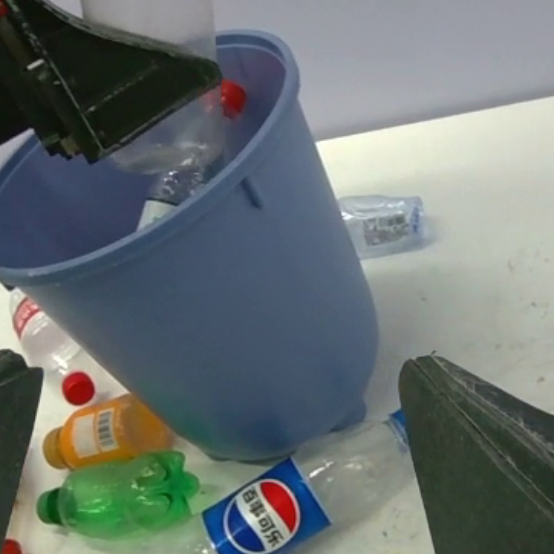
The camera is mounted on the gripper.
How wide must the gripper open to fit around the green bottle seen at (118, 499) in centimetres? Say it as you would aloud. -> Six centimetres
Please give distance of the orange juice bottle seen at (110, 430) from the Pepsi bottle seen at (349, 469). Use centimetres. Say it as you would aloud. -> Twenty-one centimetres
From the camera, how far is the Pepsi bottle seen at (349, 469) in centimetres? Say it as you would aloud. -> Forty-seven centimetres
